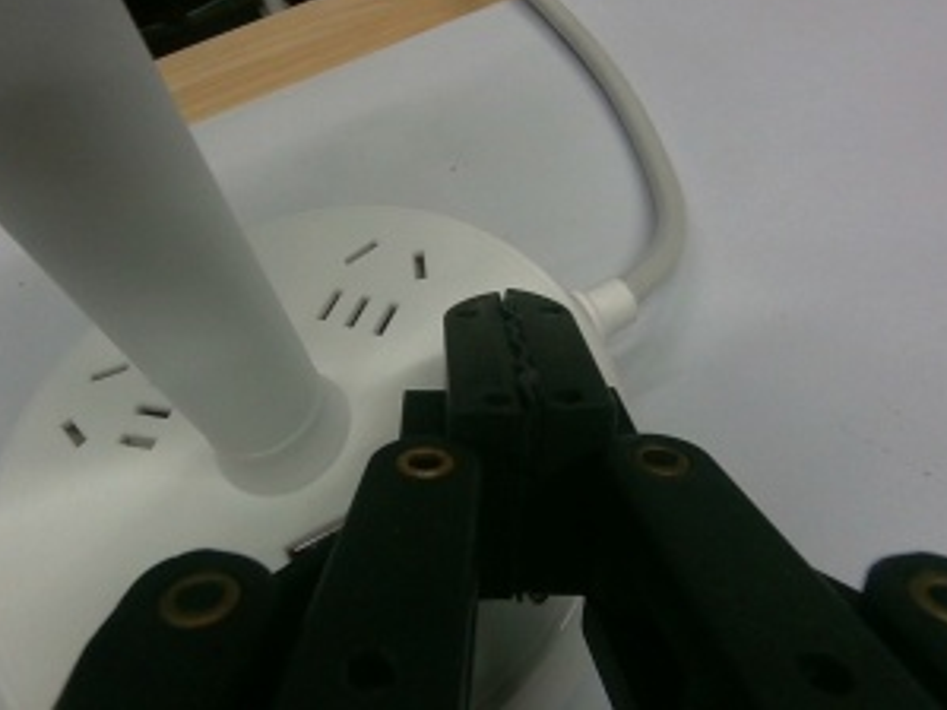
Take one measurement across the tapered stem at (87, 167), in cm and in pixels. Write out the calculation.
Actual size ≈ 2.2 cm
Edge pixels: (14, 238), (167, 91)
Size in pixels = √((167 − 14)² + (238 − 91)²) = 212 px
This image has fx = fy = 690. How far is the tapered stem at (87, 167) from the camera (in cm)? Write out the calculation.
Distance = focal length × actual size / size in pixels = 690 × 2.2 / 212 = 7.2 cm
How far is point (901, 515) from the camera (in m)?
0.124
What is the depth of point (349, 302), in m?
0.136
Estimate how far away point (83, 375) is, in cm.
13.9
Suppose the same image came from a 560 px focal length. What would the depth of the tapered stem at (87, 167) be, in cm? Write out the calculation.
Distance = focal length × actual size / size in pixels = 560 × 2.2 / 212 = 5.8 cm
